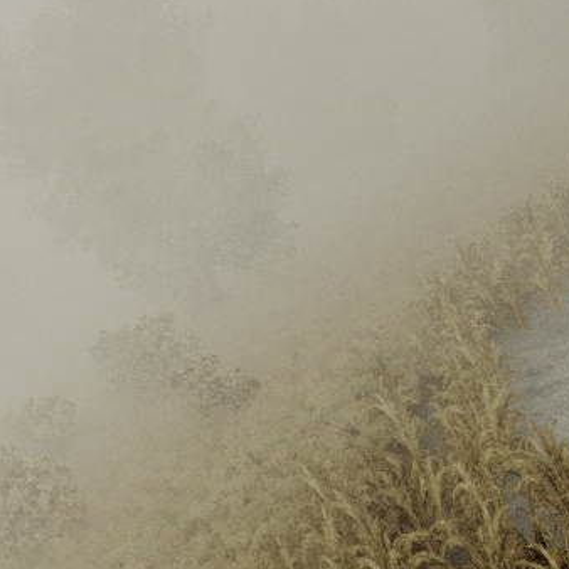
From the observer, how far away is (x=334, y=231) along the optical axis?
3124 centimetres

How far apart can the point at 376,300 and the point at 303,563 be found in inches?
439

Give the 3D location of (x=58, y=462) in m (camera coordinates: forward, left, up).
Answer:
(18.91, 8.69, -6.81)

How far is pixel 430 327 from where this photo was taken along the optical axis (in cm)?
1240

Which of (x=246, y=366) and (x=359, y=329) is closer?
(x=359, y=329)

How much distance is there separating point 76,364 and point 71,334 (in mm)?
21665

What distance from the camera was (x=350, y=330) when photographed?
17.0m

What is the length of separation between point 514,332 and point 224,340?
11.9 metres

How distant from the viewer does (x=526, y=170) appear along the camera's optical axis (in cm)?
2315

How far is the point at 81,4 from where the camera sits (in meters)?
24.1

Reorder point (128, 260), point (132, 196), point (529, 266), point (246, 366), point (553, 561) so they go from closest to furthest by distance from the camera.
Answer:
point (553, 561) < point (529, 266) < point (246, 366) < point (132, 196) < point (128, 260)

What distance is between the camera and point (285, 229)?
86.6ft

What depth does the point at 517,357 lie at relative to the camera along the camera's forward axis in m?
12.1

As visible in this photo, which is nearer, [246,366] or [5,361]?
[246,366]

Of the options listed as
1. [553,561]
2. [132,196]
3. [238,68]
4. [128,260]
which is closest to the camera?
[553,561]

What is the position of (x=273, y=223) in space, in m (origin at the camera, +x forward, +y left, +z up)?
(26.53, 0.71, 2.80)

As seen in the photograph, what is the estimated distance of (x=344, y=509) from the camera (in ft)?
26.8

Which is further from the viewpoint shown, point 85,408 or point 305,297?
point 85,408
